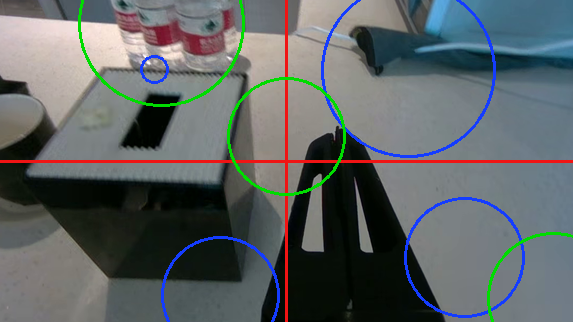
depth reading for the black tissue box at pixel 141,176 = 8.9 inches.
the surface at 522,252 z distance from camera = 13.8 inches.
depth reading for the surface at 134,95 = 11.3 inches.
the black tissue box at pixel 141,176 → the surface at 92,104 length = 3.7 inches.
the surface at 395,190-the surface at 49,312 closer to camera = The surface at 49,312.
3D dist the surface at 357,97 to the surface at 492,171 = 8.8 inches.
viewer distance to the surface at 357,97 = 21.3 inches.
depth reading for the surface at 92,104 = 10.9 inches.
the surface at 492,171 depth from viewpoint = 17.0 inches.
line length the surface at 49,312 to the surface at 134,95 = 8.3 inches.
